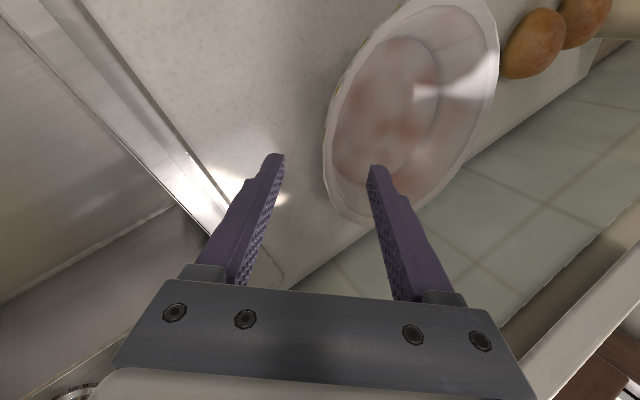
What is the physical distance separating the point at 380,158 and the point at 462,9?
170mm

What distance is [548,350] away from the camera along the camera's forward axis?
234 mm

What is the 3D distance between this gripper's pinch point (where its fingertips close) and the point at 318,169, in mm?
144

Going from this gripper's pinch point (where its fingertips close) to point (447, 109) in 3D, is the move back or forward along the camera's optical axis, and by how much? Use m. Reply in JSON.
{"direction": "forward", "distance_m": 0.155}

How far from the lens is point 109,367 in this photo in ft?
0.973

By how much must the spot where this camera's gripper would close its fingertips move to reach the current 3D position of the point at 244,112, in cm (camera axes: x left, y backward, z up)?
(7.3, -6.5, 6.1)

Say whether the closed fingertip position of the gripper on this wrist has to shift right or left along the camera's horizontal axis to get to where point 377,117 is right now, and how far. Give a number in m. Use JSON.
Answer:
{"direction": "right", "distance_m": 0.066}

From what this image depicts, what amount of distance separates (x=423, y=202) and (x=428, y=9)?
0.215 m

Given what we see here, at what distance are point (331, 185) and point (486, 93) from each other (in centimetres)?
21.8

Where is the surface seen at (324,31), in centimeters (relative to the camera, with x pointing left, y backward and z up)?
(-0.4, -23.2, 15.4)

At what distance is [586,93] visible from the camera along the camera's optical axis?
1.737ft

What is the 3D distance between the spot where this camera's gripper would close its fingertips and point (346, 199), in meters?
0.113

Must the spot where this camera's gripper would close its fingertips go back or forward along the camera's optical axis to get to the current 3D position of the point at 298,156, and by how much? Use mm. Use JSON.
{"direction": "forward", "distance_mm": 119}

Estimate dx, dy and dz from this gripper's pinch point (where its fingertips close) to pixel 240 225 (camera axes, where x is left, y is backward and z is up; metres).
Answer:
(0.034, 0.071, -0.029)

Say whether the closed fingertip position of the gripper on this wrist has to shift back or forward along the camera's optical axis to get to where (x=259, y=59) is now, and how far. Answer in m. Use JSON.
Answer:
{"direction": "forward", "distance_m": 0.049}

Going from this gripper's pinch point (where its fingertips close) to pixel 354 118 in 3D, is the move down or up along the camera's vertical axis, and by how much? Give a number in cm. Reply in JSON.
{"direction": "up", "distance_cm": 7.5}

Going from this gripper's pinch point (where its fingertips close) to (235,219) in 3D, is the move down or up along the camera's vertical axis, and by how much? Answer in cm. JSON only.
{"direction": "down", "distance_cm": 2.7}

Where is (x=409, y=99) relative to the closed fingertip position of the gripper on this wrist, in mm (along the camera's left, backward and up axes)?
(-109, -153, 108)

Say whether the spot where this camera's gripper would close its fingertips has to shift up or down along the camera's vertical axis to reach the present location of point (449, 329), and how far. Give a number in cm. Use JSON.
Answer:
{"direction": "down", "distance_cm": 4.9}

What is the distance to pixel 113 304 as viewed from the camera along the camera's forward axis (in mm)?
313
